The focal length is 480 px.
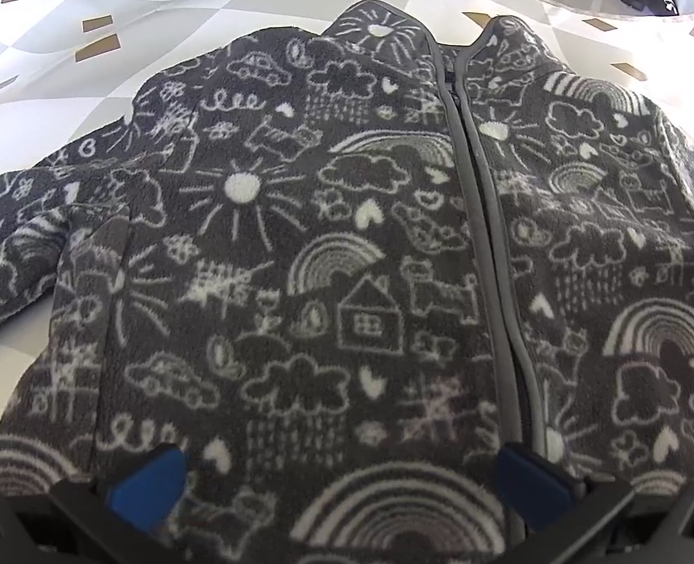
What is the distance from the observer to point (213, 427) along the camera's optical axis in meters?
0.157

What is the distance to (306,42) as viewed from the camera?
0.247 m

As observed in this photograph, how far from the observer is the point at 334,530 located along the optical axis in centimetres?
13.5

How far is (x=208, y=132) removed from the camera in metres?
0.226

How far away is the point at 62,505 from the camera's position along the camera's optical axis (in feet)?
0.238

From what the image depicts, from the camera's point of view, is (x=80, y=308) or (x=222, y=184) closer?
(x=80, y=308)

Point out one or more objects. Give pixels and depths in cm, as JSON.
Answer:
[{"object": "checked tablecloth", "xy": [27, 40], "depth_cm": 47.6}, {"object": "whole fleece jacket", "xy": [329, 280], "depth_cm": 19.7}]

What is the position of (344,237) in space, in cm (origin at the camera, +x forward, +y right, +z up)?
(20.3, -0.1, 1.9)

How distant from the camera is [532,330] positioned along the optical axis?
18.1cm

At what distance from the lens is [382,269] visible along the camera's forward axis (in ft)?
0.657

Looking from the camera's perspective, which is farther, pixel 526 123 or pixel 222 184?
pixel 526 123

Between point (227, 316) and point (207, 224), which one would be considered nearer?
point (227, 316)

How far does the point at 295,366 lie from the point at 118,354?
0.213 feet

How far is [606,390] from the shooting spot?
0.170 m

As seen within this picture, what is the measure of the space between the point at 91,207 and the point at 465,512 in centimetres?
18.7

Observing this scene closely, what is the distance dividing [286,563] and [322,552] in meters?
0.012

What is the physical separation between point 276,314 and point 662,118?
0.291m

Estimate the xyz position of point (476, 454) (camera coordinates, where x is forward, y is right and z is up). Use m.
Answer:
(0.146, 0.043, -0.056)
